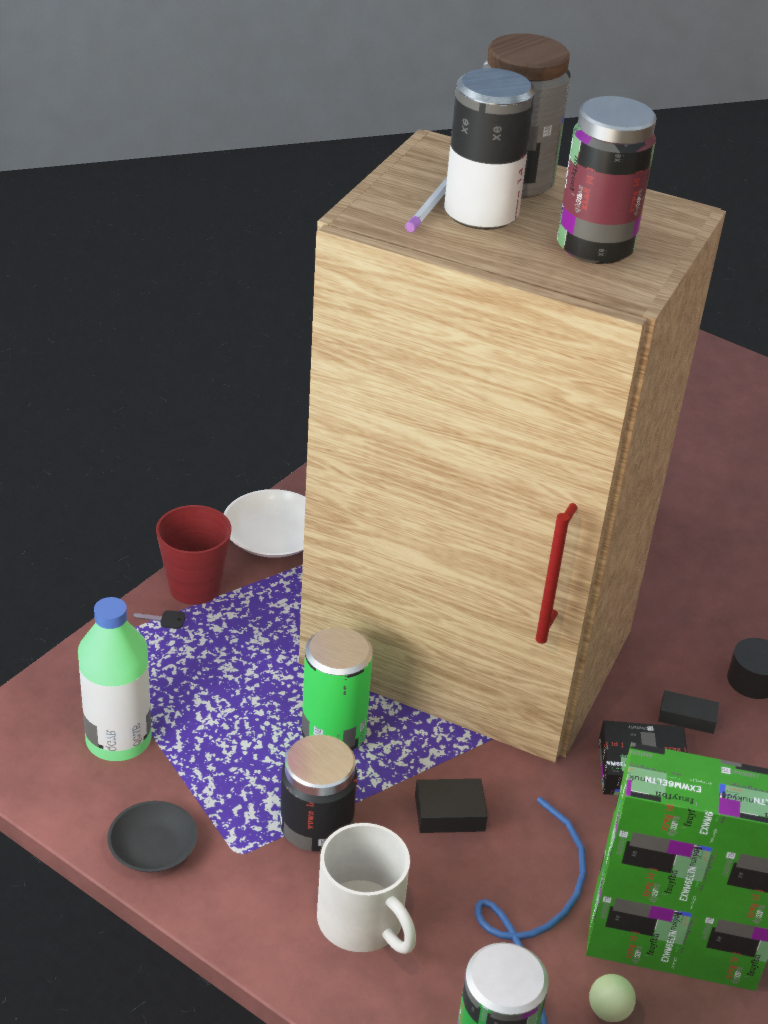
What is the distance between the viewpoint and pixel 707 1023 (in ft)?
4.409

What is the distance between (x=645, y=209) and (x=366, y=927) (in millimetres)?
685

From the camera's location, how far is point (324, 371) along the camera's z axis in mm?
1404

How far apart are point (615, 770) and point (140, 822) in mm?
465

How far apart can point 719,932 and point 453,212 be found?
664 millimetres

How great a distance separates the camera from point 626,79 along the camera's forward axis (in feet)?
14.325

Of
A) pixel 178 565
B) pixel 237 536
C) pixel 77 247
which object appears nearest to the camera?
pixel 178 565

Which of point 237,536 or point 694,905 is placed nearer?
point 694,905

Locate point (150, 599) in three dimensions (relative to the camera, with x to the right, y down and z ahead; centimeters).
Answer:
(-26.0, 9.7, 171.5)

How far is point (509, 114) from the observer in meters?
1.269

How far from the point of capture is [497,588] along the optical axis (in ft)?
4.795

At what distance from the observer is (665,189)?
407.6cm

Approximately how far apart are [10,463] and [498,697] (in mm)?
1703

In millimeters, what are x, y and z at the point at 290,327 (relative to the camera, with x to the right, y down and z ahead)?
(-208, -411, 3439)

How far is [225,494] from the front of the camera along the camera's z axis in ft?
9.733

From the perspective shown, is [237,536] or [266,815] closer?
[266,815]

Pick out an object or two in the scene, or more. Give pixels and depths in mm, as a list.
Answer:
- bottle [115, 684]: 1463 mm

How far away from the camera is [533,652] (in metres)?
1.488
